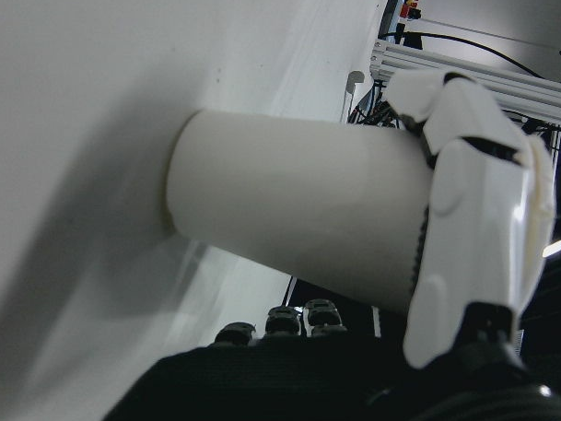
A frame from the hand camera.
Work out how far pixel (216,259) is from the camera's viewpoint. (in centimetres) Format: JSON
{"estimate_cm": 25.1}
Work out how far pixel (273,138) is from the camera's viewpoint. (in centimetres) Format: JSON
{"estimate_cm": 13.3}
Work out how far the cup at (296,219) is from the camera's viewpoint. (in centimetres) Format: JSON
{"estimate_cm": 12.3}
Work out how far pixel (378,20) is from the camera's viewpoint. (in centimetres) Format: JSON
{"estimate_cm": 73.9}
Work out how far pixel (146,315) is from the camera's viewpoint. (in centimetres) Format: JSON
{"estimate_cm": 17.8}
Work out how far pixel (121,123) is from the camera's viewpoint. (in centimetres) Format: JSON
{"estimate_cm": 12.3}
